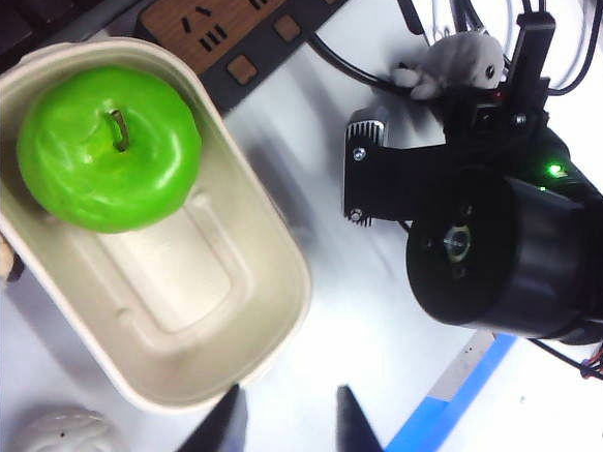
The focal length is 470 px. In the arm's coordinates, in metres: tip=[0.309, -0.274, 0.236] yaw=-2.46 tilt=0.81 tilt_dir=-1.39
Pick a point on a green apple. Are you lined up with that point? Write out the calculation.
Green apple: pixel (106, 146)
Spot straight below the gripper: (157, 323)
Error right in the image ≈ -0.038 m
Error up in the image ≈ 0.081 m
Image right, in the arm's axes = (cos(yaw), sin(yaw)) = (cos(-2.46), sin(-2.46)) = (-0.777, -0.630)
Image up, in the arm's axes = (-sin(yaw), cos(yaw)) = (0.630, -0.777)
Move = error right × image right + error up × image up = -0.038 × (-0.777, -0.630) + 0.081 × (0.630, -0.777) = (0.081, -0.039) m
Goal = tip + move = (0.309, -0.274) + (0.081, -0.039) = (0.390, -0.313) m
Length of the move = √(0.081² + (-0.039)²) = 0.090 m
Lined up (within 0.02 m)? 0.090 ≥ 0.02, so no
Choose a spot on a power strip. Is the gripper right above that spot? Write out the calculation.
Power strip: pixel (240, 8)
Spot straight below the gripper: (157, 323)
Error right in the image ≈ 0.024 m
Error up in the image ≈ 0.185 m
Image right, in the arm's axes = (cos(yaw), sin(yaw)) = (cos(-2.46), sin(-2.46)) = (-0.777, -0.630)
Image up, in the arm's axes = (-sin(yaw), cos(yaw)) = (0.630, -0.777)
Move = error right × image right + error up × image up = 0.024 × (-0.777, -0.630) + 0.185 × (0.630, -0.777) = (0.098, -0.159) m
Goal = tip + move = (0.309, -0.274) + (0.098, -0.159) = (0.407, -0.433) m
Length of the move = √(0.098² + (-0.159)²) = 0.187 m
Lined up (within 0.02 m)? 0.187 ≥ 0.02, so no
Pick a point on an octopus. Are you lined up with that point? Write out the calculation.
Octopus: pixel (457, 59)
Spot straight below the gripper: (157, 323)
Error right in the image ≈ 0.172 m
Error up in the image ≈ 0.181 m
Image right, in the arm's axes = (cos(yaw), sin(yaw)) = (cos(-2.46), sin(-2.46)) = (-0.777, -0.630)
Image up, in the arm's axes = (-sin(yaw), cos(yaw)) = (0.630, -0.777)
Move = error right × image right + error up × image up = 0.172 × (-0.777, -0.630) + 0.181 × (0.630, -0.777) = (-0.020, -0.249) m
Goal = tip + move = (0.309, -0.274) + (-0.020, -0.249) = (0.289, -0.523) m
Length of the move = √((-0.020)² + (-0.249)²) = 0.250 m
Lined up (within 0.02 m)? 0.250 ≥ 0.02, so no
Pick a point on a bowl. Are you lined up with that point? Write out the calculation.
Bowl: pixel (277, 298)
Spot straight below the gripper: (157, 323)
Error right in the image ≈ 0.062 m
Error up in the image ≈ 0.016 m
Image right, in the arm's axes = (cos(yaw), sin(yaw)) = (cos(-2.46), sin(-2.46)) = (-0.777, -0.630)
Image up, in the arm's axes = (-sin(yaw), cos(yaw)) = (0.630, -0.777)
Move = error right × image right + error up × image up = 0.062 × (-0.777, -0.630) + 0.016 × (0.630, -0.777) = (-0.038, -0.051) m
Goal = tip + move = (0.309, -0.274) + (-0.038, -0.051) = (0.271, -0.325) m
Length of the move = √((-0.038)² + (-0.051)²) = 0.064 m
Lined up (within 0.02 m)? 0.064 ≥ 0.02, so no
